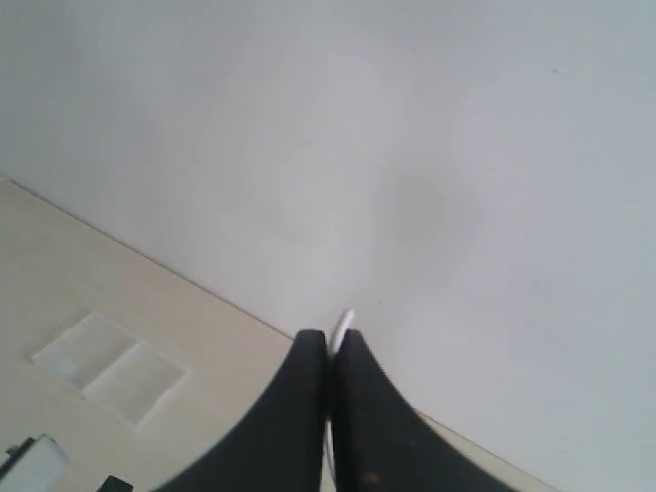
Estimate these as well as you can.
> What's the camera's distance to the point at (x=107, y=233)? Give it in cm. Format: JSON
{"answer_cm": 93.7}
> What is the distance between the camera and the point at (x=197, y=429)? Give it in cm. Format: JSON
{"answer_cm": 68.7}
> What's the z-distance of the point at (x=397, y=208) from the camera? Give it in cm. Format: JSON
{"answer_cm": 60.9}
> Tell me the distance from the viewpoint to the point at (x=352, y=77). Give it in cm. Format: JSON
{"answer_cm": 55.0}
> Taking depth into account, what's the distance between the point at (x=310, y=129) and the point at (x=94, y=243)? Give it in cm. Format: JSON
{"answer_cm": 51.9}
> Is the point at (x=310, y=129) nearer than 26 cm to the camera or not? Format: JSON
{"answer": false}
